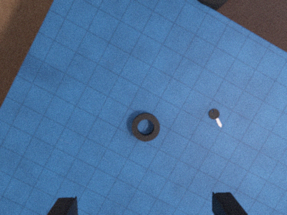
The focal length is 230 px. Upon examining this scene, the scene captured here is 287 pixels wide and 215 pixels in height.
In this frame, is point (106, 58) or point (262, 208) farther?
point (262, 208)

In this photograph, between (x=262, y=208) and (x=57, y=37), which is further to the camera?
(x=262, y=208)

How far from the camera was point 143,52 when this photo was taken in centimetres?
45.6

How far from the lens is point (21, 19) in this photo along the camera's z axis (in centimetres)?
80.9

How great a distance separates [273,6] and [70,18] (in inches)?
26.87

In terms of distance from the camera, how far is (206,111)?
0.471m

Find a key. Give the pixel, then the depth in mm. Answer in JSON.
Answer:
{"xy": [214, 115], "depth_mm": 469}

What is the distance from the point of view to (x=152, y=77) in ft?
1.512

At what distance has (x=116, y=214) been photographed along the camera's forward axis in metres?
0.484

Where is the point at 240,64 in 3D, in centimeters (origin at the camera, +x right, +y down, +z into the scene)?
(19.3, -8.5, 46.5)

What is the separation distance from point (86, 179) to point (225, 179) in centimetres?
28.8

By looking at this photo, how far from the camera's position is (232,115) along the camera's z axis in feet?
1.554

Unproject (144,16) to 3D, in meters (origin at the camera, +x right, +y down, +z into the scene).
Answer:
(0.003, -0.175, 0.449)

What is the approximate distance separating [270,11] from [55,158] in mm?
828

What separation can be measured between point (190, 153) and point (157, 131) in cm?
8.8

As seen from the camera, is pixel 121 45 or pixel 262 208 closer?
pixel 121 45

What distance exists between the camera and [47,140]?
0.465 meters

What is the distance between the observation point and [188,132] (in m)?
0.474
